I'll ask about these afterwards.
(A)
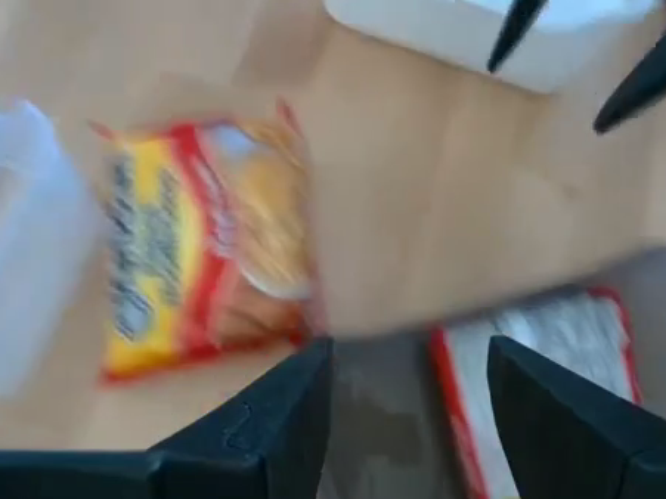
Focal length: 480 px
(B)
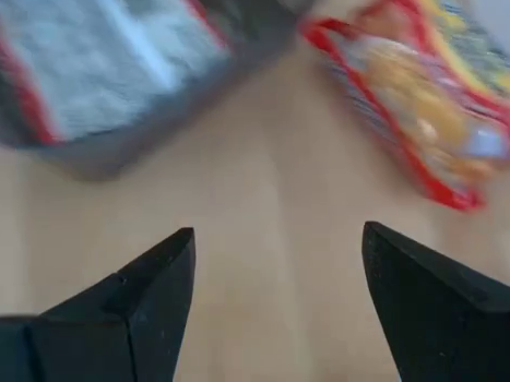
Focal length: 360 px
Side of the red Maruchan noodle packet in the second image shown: right.
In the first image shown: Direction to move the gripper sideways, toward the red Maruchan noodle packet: left.
